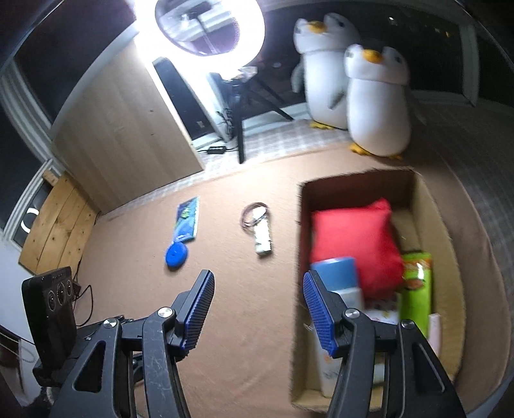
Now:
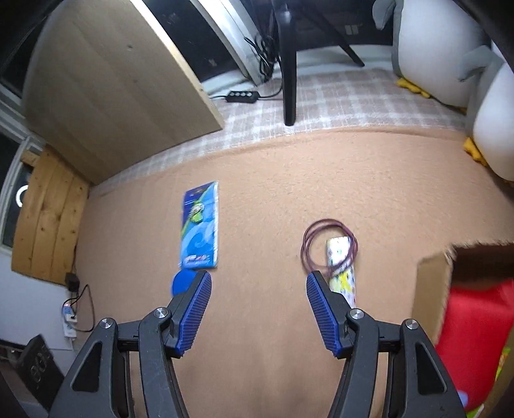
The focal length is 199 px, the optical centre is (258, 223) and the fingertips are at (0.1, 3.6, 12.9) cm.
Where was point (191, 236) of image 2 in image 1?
[181, 225]
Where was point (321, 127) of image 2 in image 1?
[258, 161]
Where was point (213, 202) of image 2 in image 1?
[196, 206]
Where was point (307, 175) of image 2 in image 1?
[247, 185]
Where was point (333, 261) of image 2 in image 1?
[255, 218]
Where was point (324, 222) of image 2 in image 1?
[254, 204]
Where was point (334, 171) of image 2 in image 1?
[262, 181]
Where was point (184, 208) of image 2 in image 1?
[178, 212]
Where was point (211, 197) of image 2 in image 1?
[195, 204]
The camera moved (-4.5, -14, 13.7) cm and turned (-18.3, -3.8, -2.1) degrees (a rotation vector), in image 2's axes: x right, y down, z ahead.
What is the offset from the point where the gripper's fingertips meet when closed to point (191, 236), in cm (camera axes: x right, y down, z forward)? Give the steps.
Same point in image 1: (181, 225)
Lens distortion: small
With the camera's turn undone = (181, 225) rotated by (18.3, 3.8, 2.1) degrees = (194, 157)
Disparity in y = 157 - 236 = -79 px
Pixels from centre = 157 - 223 = -66 px
Depth = (focal length * move down - pixels from centre * move ahead) / disparity = (199 * (-14) - (-66) * 13.7) / (-79) = (-2786 - (-904.2)) / (-79) = -1881.8 / (-79) = 23.8 cm
Right of the camera ~ -8.3 cm
Down from the camera ~ 1.7 cm
Offset = (right, down, depth) - fingertips = (-8.3, 1.7, 23.8) - (0.1, 3.6, 12.9) = (-8.4, -1.9, 10.9) cm
Between the fingers? no
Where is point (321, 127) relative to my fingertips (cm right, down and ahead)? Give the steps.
Same point in image 1: (258, 161)
Lens distortion: too large to triangulate
Depth ~ 22.1 cm
Right of the camera ~ 7.9 cm
Down from the camera ~ -12.1 cm
Offset = (right, down, depth) - fingertips = (7.9, -12.1, 22.1) - (0.1, 3.6, 12.9) = (7.8, -15.7, 9.2) cm
Between the fingers? no
